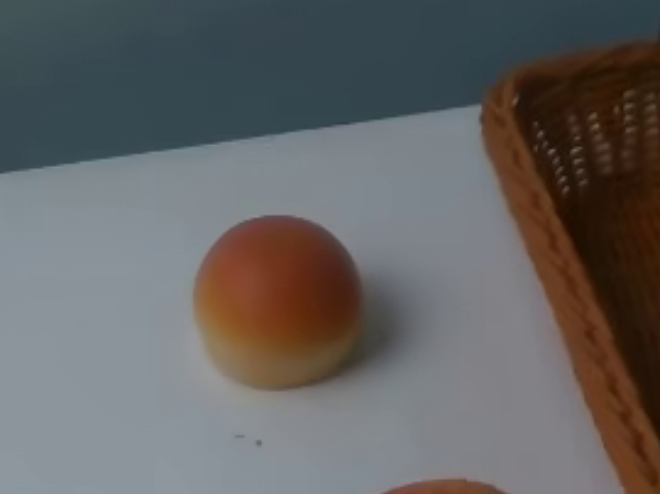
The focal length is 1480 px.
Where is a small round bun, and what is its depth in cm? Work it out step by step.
Location: (277, 294)
Endpoints: (277, 216), (277, 387)
Span in the image = 387 - 216 = 171 px
Actual span ≈ 6.7 cm
Distance = focal length · actual span / span in the image = 1480 · 6.7 / 171 = 58.0 cm
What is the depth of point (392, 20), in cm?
75.9
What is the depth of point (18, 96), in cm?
78.0
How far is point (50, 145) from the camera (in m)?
0.803
